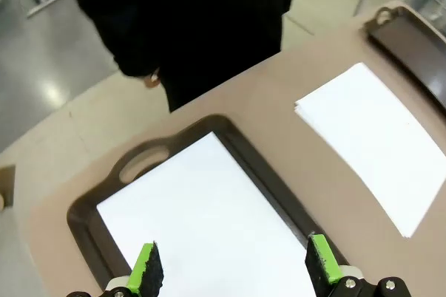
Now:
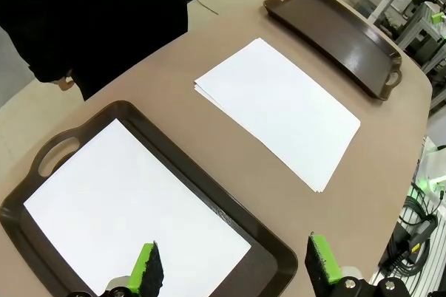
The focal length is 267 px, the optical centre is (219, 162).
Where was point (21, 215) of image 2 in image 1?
[91, 217]
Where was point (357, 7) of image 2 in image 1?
[443, 34]
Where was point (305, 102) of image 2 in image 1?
[402, 137]
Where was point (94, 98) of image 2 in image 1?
[189, 107]
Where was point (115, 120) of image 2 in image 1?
[211, 133]
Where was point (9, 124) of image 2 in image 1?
[85, 113]
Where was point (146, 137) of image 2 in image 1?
[242, 157]
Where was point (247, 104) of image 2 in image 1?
[347, 133]
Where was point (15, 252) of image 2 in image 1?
[79, 253]
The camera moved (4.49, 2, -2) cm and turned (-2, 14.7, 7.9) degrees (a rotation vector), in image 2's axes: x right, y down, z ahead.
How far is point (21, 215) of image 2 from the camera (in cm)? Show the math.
In image 1: (91, 217)
Lens distortion: too large to triangulate
Estimated depth ~ 32.9 cm
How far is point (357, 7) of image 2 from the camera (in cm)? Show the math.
In image 1: (443, 34)
Lens distortion: too large to triangulate
Estimated depth ~ 170.8 cm
